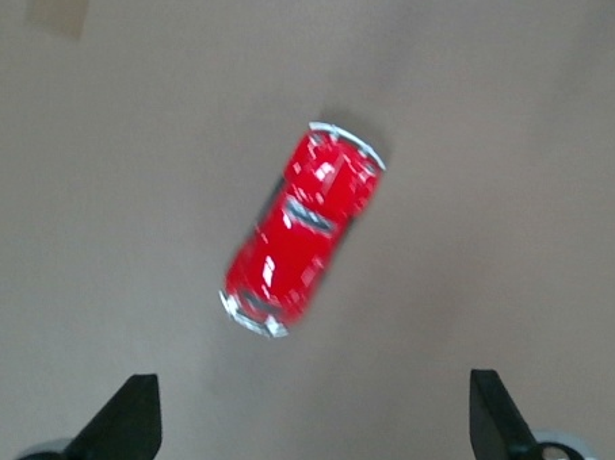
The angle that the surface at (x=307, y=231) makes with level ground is 4 deg.
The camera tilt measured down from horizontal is 74 deg.
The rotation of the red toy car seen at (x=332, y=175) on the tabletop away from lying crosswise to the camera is 62 deg.
